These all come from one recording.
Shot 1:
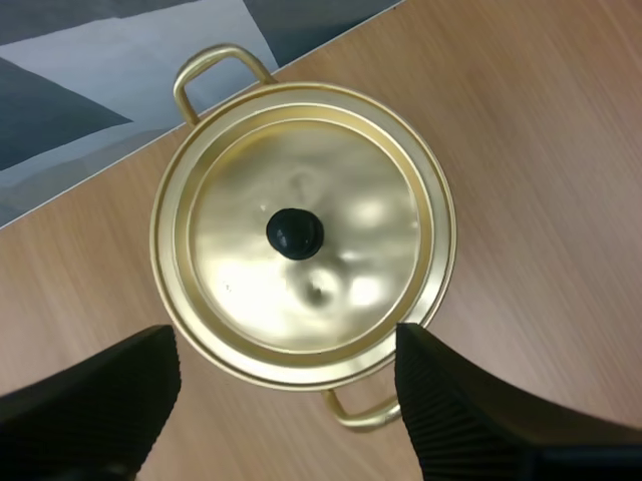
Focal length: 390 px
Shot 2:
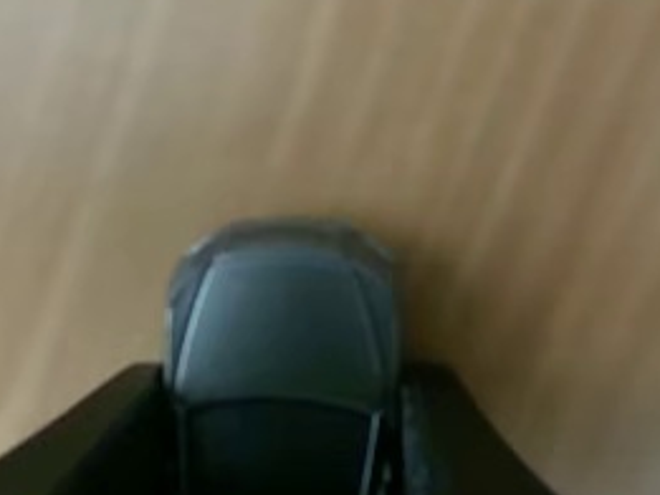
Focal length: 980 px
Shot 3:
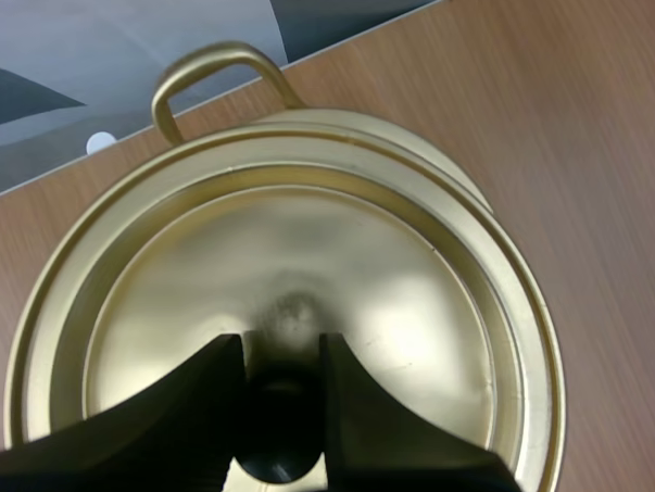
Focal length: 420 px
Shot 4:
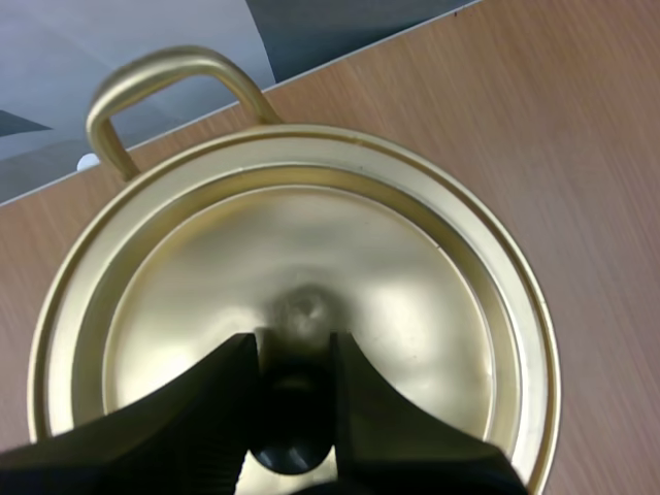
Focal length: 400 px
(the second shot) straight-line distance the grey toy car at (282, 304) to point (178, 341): 1.2 centimetres.
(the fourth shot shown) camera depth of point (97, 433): 6.5 centimetres.
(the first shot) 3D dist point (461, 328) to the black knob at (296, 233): 15.3 centimetres.
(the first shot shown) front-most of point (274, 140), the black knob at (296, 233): The black knob at (296, 233).
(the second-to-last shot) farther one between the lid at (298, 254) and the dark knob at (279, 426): The lid.
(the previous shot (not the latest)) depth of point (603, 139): 23.9 centimetres.
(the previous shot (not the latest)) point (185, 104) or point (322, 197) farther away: Point (185, 104).
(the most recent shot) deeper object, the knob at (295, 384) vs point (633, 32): Point (633, 32).
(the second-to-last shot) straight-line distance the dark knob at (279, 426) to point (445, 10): 23.9 centimetres.
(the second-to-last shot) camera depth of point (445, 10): 24.1 centimetres.
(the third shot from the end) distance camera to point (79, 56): 12.6 centimetres.
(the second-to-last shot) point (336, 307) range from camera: 14.3 centimetres.
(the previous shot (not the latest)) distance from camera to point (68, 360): 13.7 centimetres.
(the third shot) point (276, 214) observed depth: 14.3 centimetres.
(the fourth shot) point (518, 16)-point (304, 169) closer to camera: Point (304, 169).
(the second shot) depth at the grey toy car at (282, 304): 10.5 centimetres.
